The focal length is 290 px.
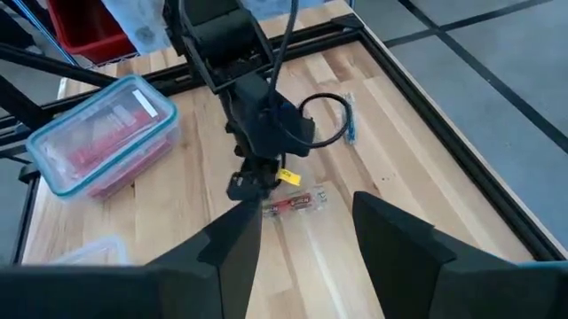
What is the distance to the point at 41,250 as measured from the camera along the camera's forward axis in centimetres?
46.9

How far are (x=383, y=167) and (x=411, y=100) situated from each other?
0.159 m

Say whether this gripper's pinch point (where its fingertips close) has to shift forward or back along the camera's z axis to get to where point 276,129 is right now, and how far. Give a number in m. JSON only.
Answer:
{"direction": "forward", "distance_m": 0.198}

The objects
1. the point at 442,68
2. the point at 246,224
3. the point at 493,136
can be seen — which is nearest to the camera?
the point at 246,224

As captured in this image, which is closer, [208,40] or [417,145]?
[208,40]

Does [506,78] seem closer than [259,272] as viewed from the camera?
No

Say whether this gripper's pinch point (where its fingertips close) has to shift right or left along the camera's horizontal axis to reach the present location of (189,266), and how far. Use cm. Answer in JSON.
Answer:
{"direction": "left", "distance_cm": 2.9}

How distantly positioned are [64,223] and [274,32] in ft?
1.969

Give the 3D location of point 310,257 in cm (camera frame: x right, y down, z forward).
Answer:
(3.9, 14.2, 41.5)

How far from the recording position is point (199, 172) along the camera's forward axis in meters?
0.521

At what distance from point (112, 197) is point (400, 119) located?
21.36 inches

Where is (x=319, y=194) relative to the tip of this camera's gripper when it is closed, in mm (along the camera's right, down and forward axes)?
(49, 39, 359)

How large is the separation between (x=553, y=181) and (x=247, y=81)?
62.60 inches

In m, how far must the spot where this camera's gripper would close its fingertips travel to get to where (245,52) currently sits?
0.256

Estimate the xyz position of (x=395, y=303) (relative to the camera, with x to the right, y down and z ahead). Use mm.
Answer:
(30, 38, 76)

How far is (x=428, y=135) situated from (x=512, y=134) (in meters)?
1.295

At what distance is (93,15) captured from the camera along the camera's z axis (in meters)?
1.210

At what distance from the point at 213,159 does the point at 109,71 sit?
42.1 centimetres

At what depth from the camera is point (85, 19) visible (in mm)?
1187

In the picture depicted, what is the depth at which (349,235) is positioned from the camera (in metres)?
0.425

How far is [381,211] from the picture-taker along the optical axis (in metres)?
0.086

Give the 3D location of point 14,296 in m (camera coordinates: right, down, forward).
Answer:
(-0.032, 0.017, 0.034)

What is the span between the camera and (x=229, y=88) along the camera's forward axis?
1.005 ft

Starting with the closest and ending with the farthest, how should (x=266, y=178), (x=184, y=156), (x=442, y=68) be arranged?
1. (x=266, y=178)
2. (x=184, y=156)
3. (x=442, y=68)

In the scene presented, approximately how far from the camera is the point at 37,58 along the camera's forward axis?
0.515 metres

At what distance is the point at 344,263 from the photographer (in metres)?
0.404
